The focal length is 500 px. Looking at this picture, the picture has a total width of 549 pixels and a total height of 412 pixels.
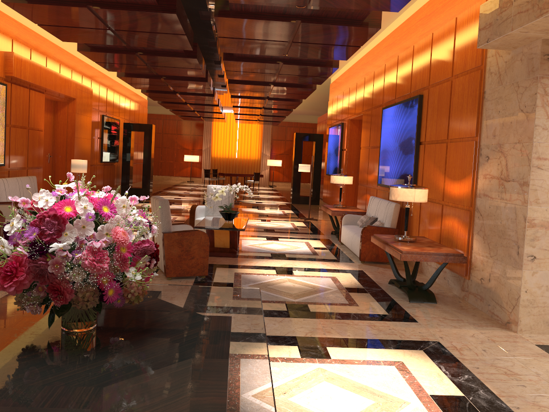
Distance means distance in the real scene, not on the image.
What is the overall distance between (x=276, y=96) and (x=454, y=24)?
801 cm

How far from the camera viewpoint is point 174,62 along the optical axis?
9.70m

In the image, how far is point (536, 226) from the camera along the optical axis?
4.72m

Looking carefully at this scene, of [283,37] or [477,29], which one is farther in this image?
[283,37]

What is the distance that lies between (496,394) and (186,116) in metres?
21.4

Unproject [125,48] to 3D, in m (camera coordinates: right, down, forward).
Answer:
(-2.72, -2.87, 9.06)

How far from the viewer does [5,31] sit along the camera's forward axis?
880 centimetres

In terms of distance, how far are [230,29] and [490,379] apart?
211 inches

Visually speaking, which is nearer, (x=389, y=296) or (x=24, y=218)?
(x=24, y=218)

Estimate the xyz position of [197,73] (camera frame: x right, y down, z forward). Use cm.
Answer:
(-168, -288, 1084)

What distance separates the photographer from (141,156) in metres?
21.4

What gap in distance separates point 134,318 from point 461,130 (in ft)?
16.2

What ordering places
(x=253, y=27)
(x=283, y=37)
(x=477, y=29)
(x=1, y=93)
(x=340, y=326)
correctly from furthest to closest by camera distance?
(x=1, y=93) > (x=283, y=37) > (x=253, y=27) > (x=477, y=29) > (x=340, y=326)

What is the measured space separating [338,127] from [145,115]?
11.0m

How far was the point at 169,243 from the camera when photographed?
5.96m

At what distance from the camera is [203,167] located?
28729 millimetres

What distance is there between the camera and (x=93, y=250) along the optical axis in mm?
1908

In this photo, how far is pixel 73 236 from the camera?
188 cm

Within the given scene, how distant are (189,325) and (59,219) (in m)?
0.74

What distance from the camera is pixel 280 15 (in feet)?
21.0

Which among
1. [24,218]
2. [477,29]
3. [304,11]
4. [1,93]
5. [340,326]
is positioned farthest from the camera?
[1,93]

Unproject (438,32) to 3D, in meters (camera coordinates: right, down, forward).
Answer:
(2.27, -2.41, 6.91)

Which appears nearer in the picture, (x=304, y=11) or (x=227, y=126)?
(x=304, y=11)
